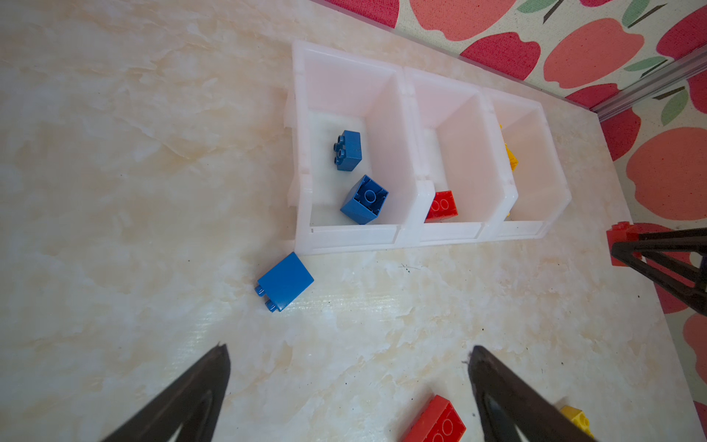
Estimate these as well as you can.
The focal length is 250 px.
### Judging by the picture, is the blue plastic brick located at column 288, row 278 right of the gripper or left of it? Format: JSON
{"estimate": "left"}

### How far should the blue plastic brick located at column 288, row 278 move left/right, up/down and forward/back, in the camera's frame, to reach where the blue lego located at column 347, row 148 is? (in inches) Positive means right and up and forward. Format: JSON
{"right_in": 2.0, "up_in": 4.8, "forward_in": 2.2}

